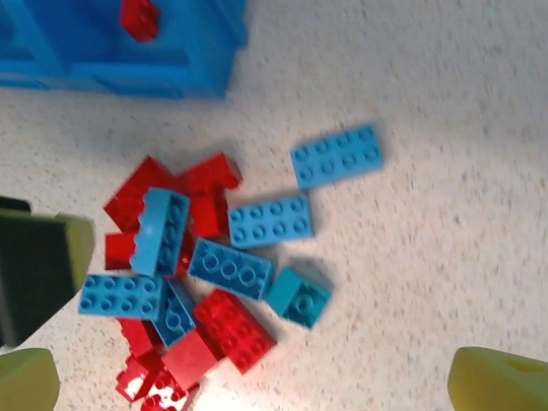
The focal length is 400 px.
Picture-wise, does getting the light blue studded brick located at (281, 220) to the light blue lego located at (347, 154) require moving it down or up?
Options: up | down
up
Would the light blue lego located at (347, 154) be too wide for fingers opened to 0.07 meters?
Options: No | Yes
No
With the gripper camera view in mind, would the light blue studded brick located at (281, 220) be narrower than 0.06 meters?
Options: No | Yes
Yes
